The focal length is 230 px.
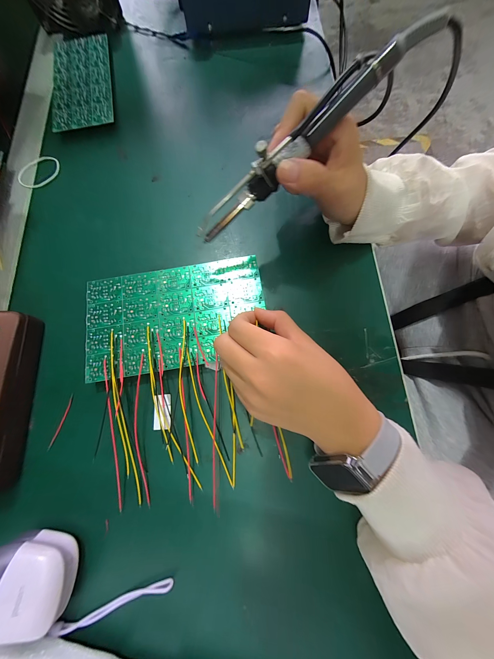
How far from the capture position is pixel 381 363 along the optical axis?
216 mm

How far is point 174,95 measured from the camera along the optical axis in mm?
316

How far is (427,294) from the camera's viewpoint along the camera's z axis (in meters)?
0.336

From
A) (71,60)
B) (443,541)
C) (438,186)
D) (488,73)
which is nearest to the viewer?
(443,541)

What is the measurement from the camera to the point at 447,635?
5.16 inches

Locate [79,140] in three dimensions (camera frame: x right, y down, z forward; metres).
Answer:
(-0.209, -0.236, 0.282)

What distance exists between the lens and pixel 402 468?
0.472 ft

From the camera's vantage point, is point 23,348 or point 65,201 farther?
point 65,201

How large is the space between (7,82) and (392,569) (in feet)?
2.300

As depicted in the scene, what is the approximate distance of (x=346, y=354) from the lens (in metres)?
0.220

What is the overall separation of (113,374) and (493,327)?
43.5 centimetres

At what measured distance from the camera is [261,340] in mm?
156

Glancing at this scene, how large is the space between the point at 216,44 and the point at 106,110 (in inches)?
7.83

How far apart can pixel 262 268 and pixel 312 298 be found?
6.3 cm

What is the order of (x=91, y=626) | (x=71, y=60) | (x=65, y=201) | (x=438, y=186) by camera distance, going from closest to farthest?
(x=91, y=626), (x=438, y=186), (x=65, y=201), (x=71, y=60)

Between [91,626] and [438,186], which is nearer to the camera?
[91,626]

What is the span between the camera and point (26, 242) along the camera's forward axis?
10.32 inches

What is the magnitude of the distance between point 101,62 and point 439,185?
1.522ft

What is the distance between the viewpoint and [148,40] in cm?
34.3

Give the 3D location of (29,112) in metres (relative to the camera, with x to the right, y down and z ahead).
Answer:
(-0.295, -0.295, 0.306)

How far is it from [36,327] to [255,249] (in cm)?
23.7

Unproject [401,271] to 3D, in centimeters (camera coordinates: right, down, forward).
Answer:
(23.8, -9.0, 34.7)
